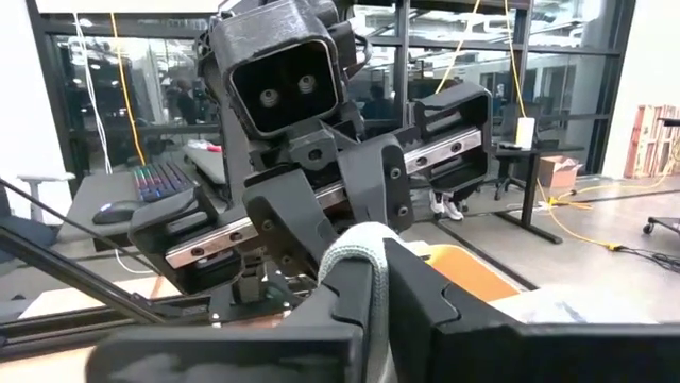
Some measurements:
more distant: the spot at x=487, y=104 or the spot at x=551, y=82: The spot at x=551, y=82
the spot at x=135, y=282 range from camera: 648 millimeters
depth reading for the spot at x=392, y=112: 3685 millimeters
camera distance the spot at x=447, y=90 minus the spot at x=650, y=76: -3721 millimeters
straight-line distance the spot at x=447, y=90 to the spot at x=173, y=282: 176 millimeters
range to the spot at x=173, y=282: 181 millimeters
